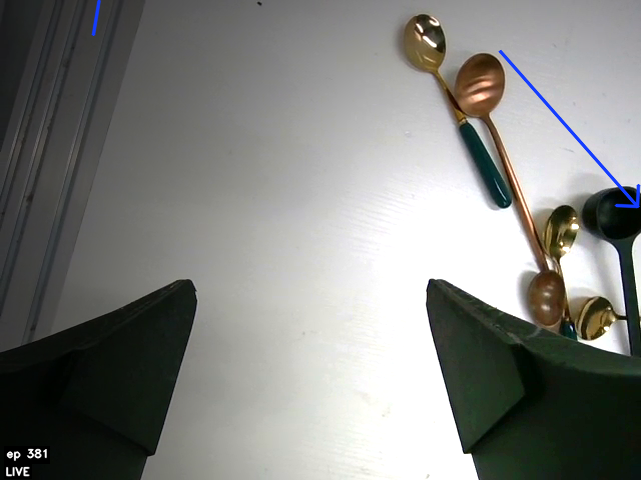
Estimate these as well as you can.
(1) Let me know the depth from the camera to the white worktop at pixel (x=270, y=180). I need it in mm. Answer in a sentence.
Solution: The distance between the camera and the white worktop at pixel (x=270, y=180) comes out to 332 mm.
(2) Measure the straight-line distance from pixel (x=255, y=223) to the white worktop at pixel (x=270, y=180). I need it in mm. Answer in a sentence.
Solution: Pixel (x=255, y=223) and the white worktop at pixel (x=270, y=180) sit about 39 mm from each other.
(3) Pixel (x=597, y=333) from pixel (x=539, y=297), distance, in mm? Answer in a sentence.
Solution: The actual distance between pixel (x=597, y=333) and pixel (x=539, y=297) is close to 63 mm.
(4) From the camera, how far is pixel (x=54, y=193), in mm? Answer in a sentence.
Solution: From the lens, pixel (x=54, y=193) is about 334 mm away.
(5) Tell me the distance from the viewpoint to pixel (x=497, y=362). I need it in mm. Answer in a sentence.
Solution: Along the camera's viewing axis, pixel (x=497, y=362) is 90 mm out.
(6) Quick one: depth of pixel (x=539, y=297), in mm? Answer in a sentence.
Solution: From where the picture was taken, pixel (x=539, y=297) is about 329 mm away.
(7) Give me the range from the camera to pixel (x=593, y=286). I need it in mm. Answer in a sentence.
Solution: Pixel (x=593, y=286) sits 348 mm from the camera.
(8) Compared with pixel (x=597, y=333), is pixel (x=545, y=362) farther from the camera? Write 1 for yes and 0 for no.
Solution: 0
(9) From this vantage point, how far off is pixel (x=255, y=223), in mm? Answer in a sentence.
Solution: Pixel (x=255, y=223) has a depth from the camera of 329 mm.
